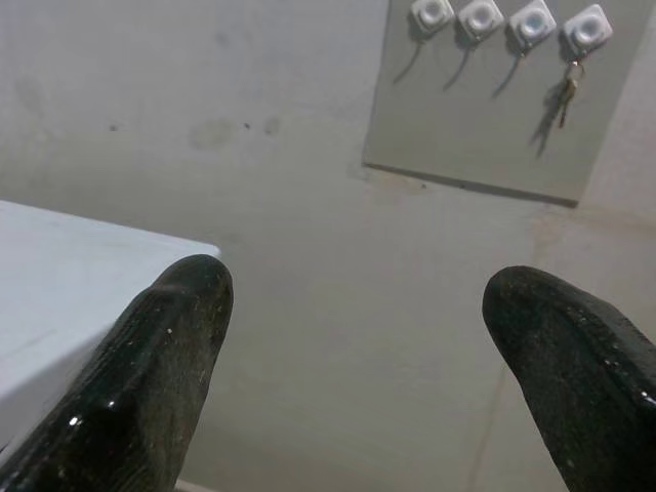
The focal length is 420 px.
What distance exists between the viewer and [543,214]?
23.11 inches

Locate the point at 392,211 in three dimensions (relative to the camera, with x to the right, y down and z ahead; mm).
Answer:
(88, -51, 636)

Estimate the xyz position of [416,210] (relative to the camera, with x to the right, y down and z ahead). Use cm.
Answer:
(12.4, -5.2, 62.6)

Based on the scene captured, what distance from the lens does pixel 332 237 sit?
0.672 m

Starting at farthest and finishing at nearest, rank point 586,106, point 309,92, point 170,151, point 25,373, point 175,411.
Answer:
1. point 170,151
2. point 309,92
3. point 586,106
4. point 25,373
5. point 175,411

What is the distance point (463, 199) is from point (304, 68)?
0.985ft

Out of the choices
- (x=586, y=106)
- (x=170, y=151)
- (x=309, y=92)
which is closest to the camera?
(x=586, y=106)

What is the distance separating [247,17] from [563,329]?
654mm

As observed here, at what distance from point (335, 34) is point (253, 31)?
0.408ft

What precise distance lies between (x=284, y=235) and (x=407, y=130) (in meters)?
0.257

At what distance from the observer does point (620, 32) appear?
1.635 feet

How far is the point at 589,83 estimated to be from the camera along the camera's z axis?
0.521 meters

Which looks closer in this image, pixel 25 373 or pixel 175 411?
pixel 175 411

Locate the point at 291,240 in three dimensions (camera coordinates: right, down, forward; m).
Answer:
(-0.071, -0.008, 0.690)

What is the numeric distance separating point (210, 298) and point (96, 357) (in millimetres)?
27

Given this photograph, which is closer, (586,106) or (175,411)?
(175,411)

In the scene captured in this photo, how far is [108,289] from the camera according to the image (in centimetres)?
45.2

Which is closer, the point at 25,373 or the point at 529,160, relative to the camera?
the point at 25,373

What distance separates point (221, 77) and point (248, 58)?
53 millimetres

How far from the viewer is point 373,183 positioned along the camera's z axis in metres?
0.630

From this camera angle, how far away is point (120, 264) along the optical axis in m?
0.510

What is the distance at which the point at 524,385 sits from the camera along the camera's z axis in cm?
8.6

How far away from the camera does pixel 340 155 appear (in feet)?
2.064
